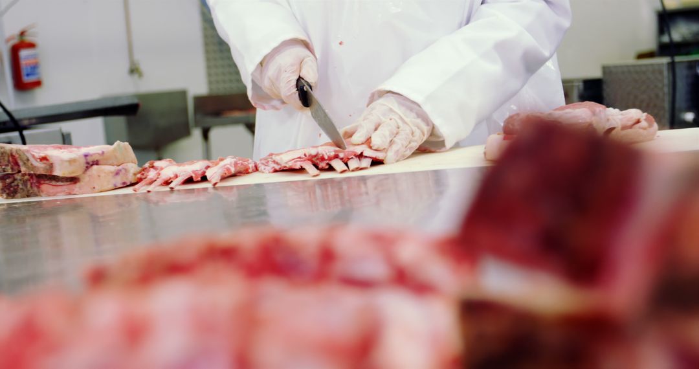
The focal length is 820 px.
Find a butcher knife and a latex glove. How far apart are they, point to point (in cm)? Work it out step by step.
Butcher knife: at (319, 112), depth ≈ 166.7 cm
Latex glove: at (391, 126), depth ≈ 156.2 cm
Gap in the image plane ≈ 14.6 cm
Depth gap = 166.7 − 156.2 = 10.5 cm
Straight-line distance = √(gap in the image plane² + depth gap²) = √(14.6² + 10.5²) = 18.0 cm
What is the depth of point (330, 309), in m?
0.755
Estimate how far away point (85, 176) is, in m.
1.480
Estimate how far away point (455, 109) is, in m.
1.648
